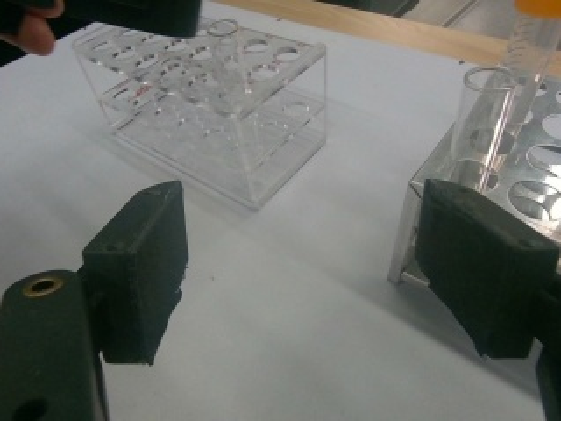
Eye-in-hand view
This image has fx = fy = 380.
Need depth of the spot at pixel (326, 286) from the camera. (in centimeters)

About 20.3 centimeters.

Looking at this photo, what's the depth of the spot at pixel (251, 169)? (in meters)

0.220 meters.

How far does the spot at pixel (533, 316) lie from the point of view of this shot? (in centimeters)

That's 7.2 centimeters.

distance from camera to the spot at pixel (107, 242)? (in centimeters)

It's about 7.2 centimeters away.

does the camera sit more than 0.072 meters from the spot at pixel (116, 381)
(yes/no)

yes

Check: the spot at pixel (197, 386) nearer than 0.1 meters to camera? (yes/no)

no

